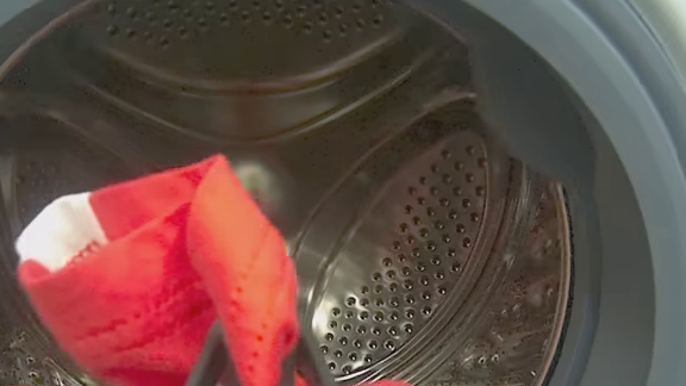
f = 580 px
Looking through the camera, point (535, 117) is about 21.5 centimetres away.
Looking through the camera, point (604, 300) is about 23.7 centimetres away.
Looking through the camera, point (592, 39) is about 18.0 centimetres away.
